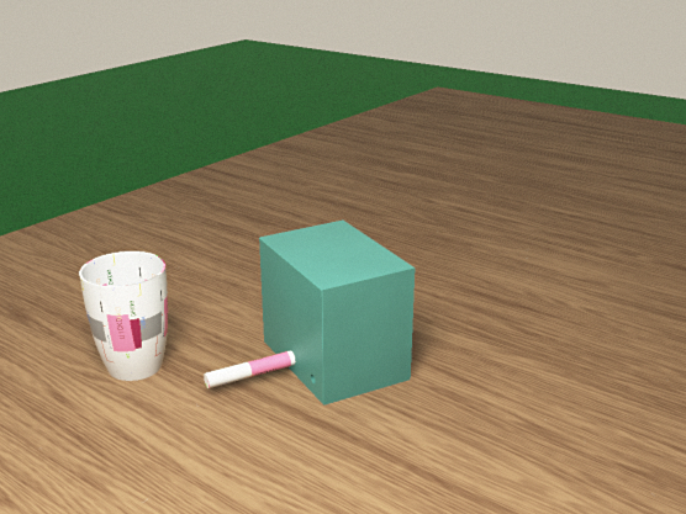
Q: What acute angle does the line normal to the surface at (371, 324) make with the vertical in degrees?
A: Roughly 90 deg.
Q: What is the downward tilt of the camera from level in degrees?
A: Roughly 24 deg.
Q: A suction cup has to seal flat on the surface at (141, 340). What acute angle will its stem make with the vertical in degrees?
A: Roughly 83 deg.
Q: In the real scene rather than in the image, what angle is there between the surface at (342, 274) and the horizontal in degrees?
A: Roughly 0 deg.
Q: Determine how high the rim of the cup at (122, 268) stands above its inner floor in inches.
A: Roughly 3.0 in.
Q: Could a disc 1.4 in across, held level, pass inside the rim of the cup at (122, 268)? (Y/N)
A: Y.
